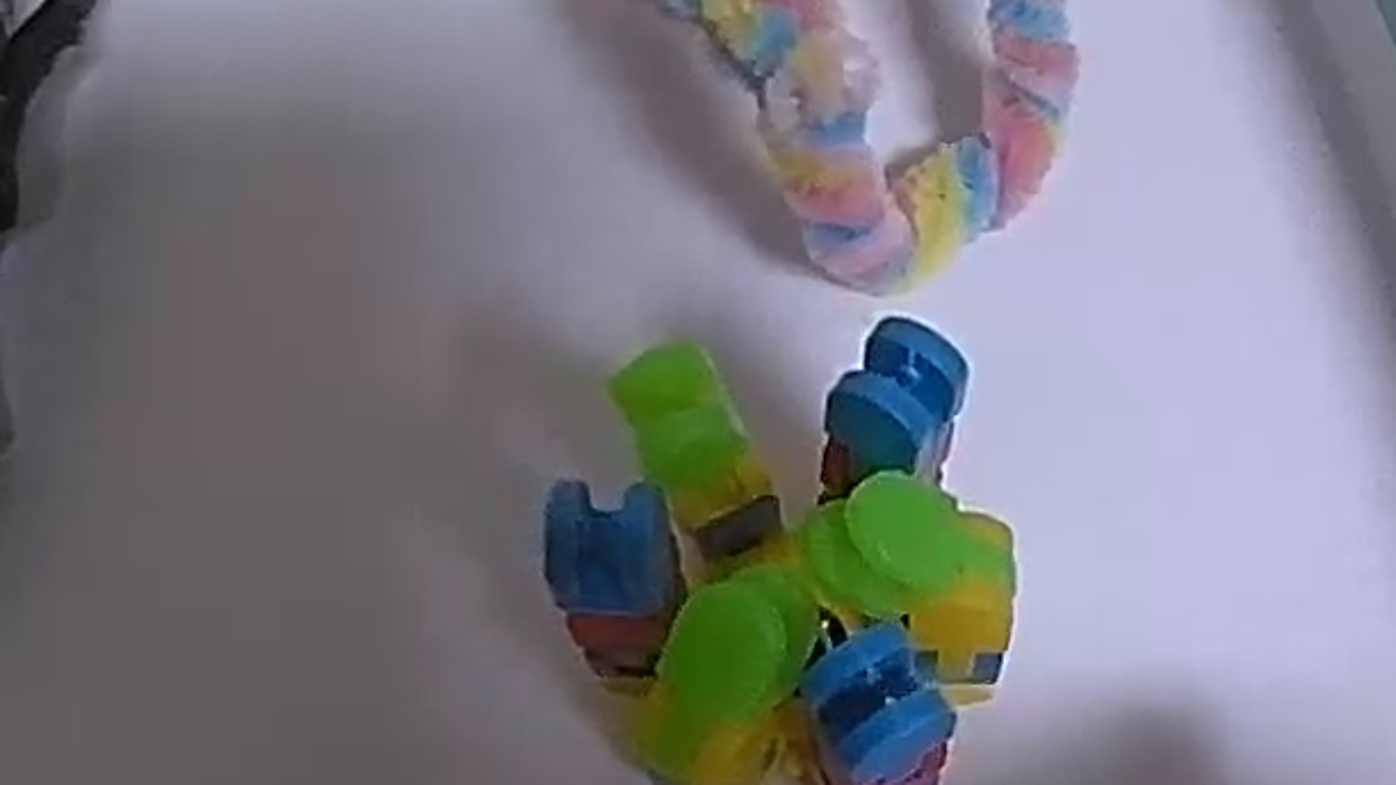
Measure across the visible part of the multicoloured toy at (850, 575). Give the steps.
Physical size ~ 3.7 cm
Opposite edges: (557, 610), (1014, 557)
Apparent size = sqrt((1014 - 557)**2 + (610 - 557)**2) = 460 px
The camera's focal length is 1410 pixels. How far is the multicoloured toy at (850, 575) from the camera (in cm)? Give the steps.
Distance from the camera = focal length * physical size / apparent size = 1410 * 3.7 / 460 = 11.3 cm
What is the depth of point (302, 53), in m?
0.182
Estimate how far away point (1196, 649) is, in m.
0.141
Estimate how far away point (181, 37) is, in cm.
18.6
